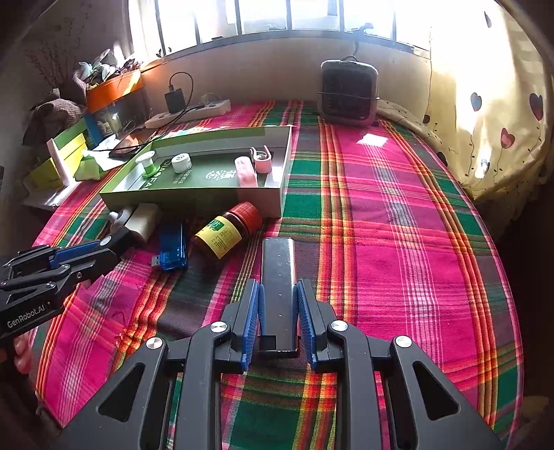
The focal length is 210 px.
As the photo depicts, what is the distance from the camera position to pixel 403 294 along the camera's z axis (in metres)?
0.14

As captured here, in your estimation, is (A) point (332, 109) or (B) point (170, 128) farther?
(B) point (170, 128)

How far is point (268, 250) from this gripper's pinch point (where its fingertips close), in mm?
27

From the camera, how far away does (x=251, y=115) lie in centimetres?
43.6

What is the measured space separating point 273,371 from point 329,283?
0.08m

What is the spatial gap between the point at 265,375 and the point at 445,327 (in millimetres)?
138

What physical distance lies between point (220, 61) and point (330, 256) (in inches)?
24.83

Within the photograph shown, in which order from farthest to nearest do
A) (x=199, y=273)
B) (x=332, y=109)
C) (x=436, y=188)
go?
(x=332, y=109) → (x=436, y=188) → (x=199, y=273)

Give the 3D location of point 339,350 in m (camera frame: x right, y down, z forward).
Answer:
(0.024, 0.045, 0.070)

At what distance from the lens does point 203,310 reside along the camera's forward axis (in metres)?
0.14

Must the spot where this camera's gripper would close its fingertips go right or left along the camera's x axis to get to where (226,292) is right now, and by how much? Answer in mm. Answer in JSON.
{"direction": "left", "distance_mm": 38}

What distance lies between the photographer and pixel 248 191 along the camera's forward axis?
0.18 metres

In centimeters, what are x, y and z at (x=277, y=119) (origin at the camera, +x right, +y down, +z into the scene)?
(0.3, -23.5, 40.3)

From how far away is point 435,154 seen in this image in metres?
0.29

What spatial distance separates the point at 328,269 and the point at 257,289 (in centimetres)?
7.0

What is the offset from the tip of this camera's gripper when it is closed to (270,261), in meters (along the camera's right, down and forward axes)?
(-0.004, -0.018, 0.003)

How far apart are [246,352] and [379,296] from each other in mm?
113

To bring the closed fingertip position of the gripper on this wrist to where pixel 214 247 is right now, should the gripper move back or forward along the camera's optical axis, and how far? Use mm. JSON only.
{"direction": "forward", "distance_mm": 22}

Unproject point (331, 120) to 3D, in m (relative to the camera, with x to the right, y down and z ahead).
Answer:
(0.112, -0.223, 0.376)

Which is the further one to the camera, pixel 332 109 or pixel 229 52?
pixel 229 52

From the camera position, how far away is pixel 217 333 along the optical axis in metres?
0.07

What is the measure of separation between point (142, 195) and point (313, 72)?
523 mm

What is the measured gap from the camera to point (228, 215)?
0.17 metres

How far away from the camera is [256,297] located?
0.11 metres

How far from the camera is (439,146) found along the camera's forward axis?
0.34 meters

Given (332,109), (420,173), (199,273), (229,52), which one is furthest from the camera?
(229,52)

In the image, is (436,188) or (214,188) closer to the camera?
(214,188)
